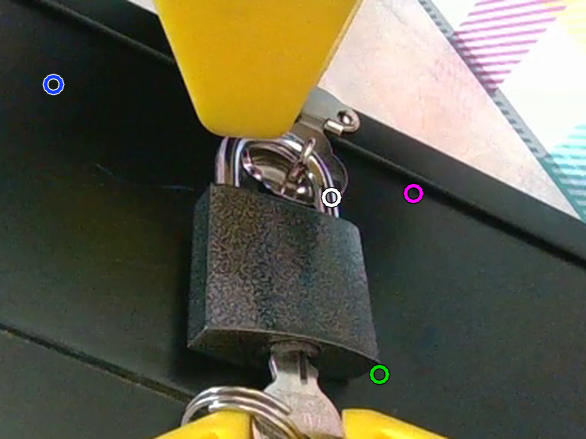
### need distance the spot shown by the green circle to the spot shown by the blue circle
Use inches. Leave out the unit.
3

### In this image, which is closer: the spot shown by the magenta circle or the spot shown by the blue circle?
spot shown by the blue circle

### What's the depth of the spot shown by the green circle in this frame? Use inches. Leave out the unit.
4

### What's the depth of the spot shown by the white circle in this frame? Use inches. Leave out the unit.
5

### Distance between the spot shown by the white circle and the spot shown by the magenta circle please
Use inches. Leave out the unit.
1

